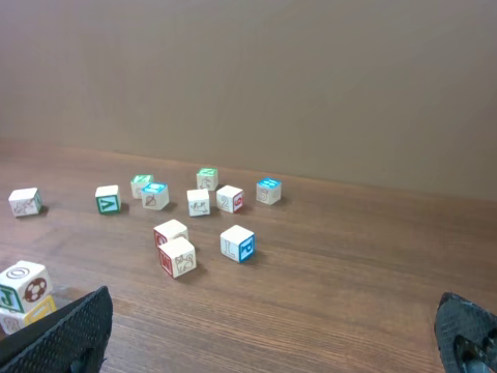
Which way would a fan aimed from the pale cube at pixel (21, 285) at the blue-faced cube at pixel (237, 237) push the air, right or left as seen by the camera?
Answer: right
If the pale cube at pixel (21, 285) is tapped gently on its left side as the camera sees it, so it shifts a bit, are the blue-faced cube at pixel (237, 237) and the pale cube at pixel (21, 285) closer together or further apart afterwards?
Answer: closer together
